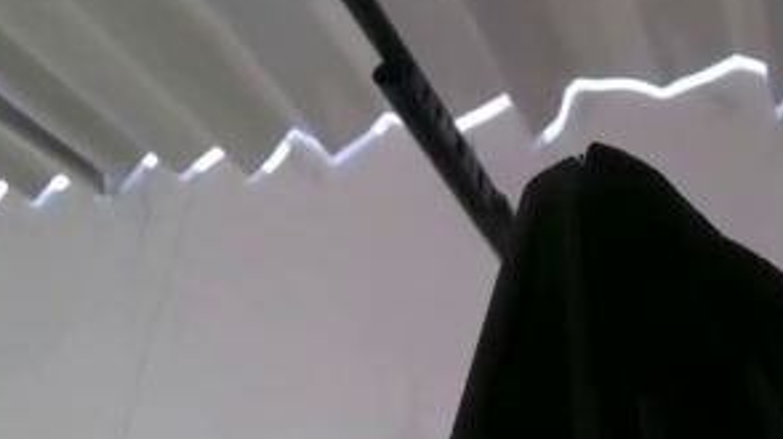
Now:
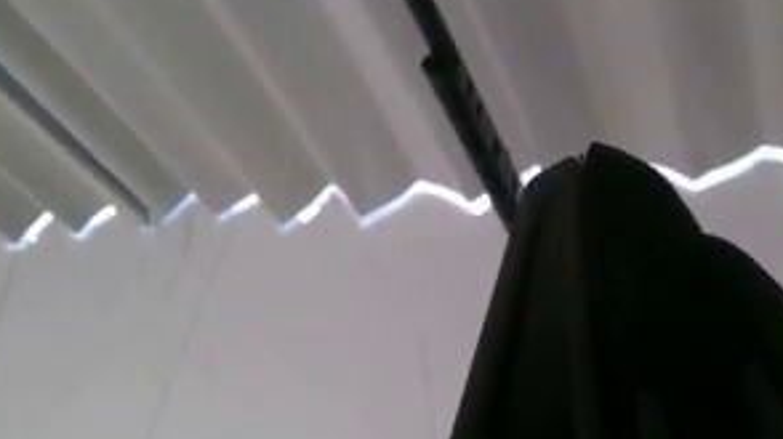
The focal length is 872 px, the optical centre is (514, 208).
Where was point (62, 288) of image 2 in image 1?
[24, 264]
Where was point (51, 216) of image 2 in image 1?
[7, 186]
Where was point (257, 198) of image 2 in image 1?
[219, 152]
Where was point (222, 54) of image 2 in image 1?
[165, 21]
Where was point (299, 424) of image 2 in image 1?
[279, 394]
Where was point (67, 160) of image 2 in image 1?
[15, 135]
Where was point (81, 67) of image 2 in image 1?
[16, 42]
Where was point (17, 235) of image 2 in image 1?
out of view
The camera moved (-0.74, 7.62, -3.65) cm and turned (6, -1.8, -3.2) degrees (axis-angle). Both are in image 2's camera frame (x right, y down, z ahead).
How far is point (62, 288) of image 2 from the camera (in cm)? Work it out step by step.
In image 1: (24, 264)
Lens distortion: small
With the camera's turn undone = (24, 264) rotated by (-6, 1.8, 3.2) degrees = (50, 328)
Disparity in y = 328 − 288 = 40 px
Pixels from centre = 328 − 208 = 120 px
Depth = (focal length × move down − pixels from centre × move ahead) ÷ disparity = (872 × 7.62 − 120 × (-3.65)) ÷ 40 = (6644.64 − (-438)) ÷ 40 = 7082.64 ÷ 40 = 177.1 cm
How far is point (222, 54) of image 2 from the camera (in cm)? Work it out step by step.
In image 1: (165, 21)
Lens distortion: small
With the camera's turn undone = (165, 21) rotated by (-6, 1.8, 3.2) degrees = (210, 99)
Disparity in y = 99 − 54 = 45 px
Pixels from centre = 99 − 208 = -109 px
Depth = (focal length × move down − pixels from centre × move ahead) ÷ disparity = (872 × 7.62 − (-109) × (-3.65)) ÷ 45 = (6644.64 − 397.85) ÷ 45 = 6246.79 ÷ 45 = 138.8 cm
